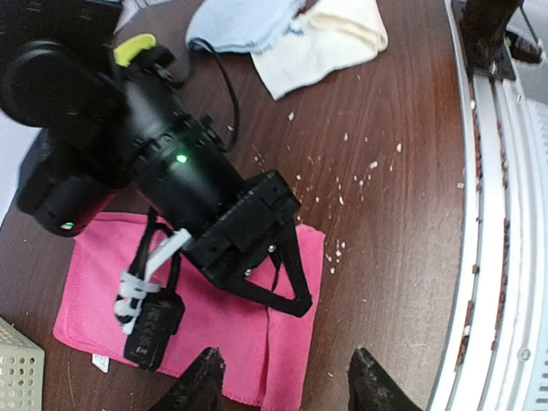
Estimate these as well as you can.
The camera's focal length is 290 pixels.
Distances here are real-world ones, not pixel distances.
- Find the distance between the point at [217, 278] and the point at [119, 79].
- 4.8 inches.
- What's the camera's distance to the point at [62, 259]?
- 11.8 inches.
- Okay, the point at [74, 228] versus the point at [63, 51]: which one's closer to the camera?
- The point at [63, 51].
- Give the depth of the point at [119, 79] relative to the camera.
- 4.7 inches.
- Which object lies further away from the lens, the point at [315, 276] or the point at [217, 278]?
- The point at [315, 276].
